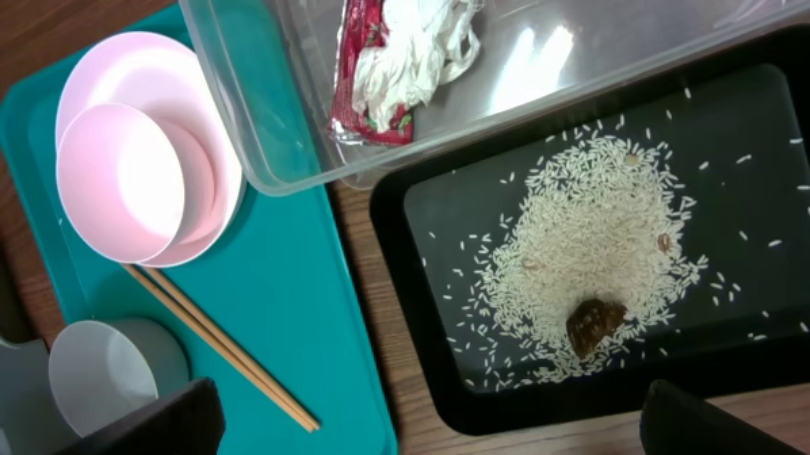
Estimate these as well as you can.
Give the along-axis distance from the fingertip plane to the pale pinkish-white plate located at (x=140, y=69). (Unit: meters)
0.313 m ahead.

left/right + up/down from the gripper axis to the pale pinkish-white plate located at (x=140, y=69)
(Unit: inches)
Shift 9.5 in left and 2.0 in up.

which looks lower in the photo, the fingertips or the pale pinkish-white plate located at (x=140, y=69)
The fingertips are lower in the photo.

